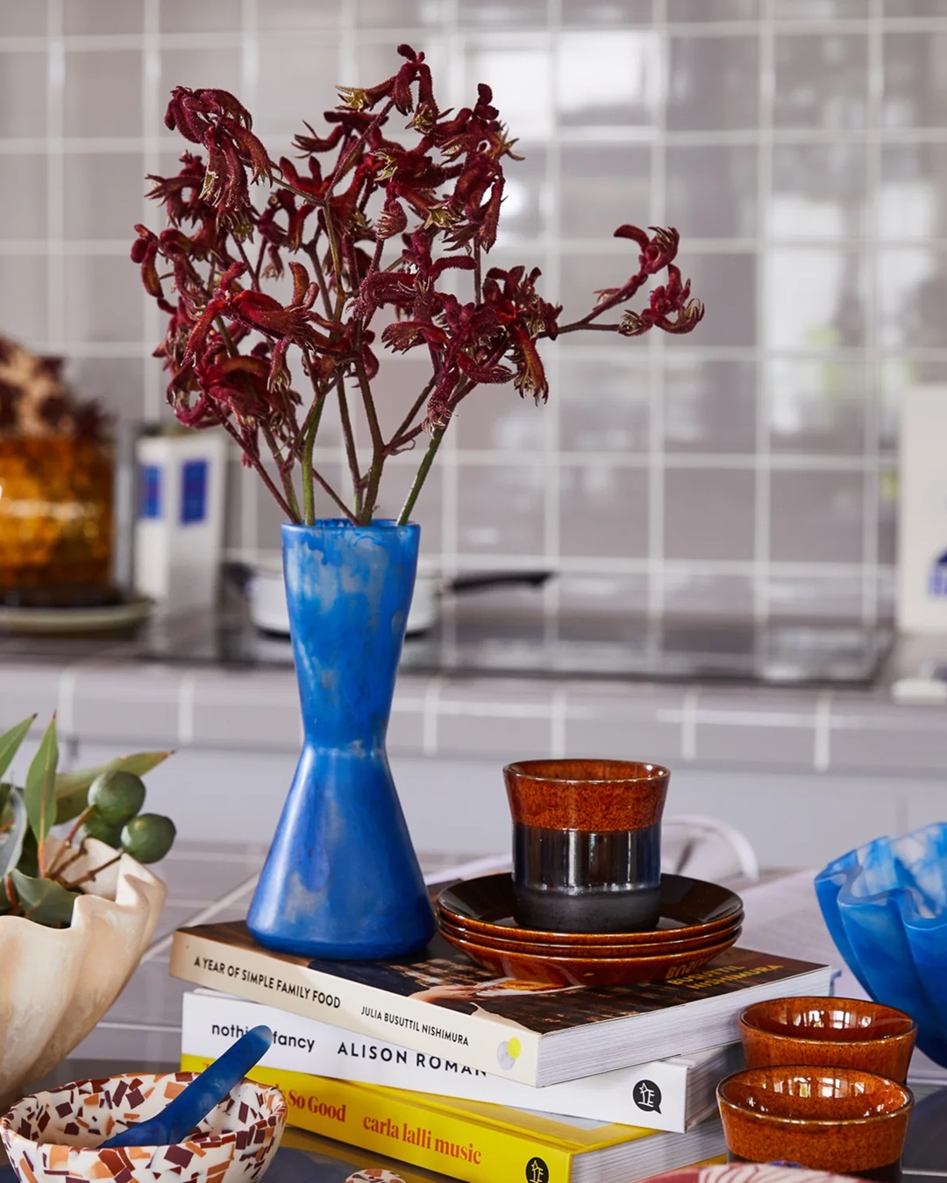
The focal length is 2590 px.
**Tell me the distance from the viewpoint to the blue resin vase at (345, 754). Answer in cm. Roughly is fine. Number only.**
149

